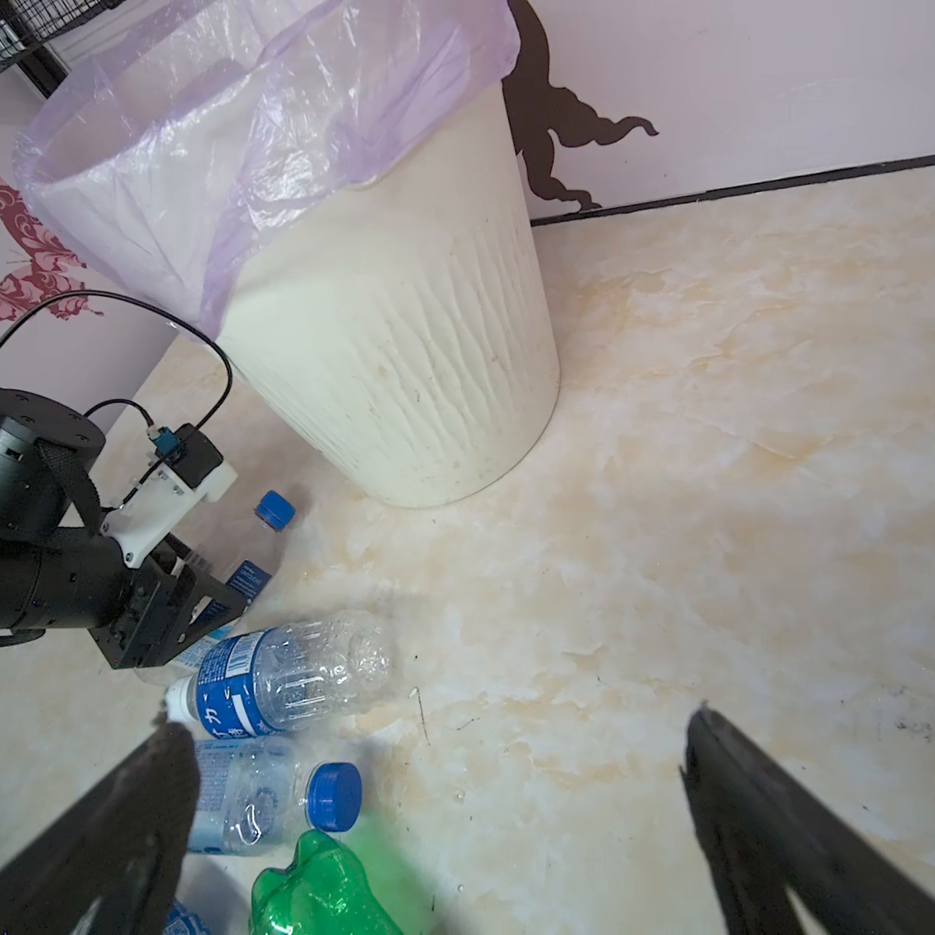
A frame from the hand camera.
left-right and up-down from the gripper axis to the green bottle at (312, 897)	left by 6 cm / down by 23 cm
TCP to the green bottle at (312, 897) along tool axis	8 cm
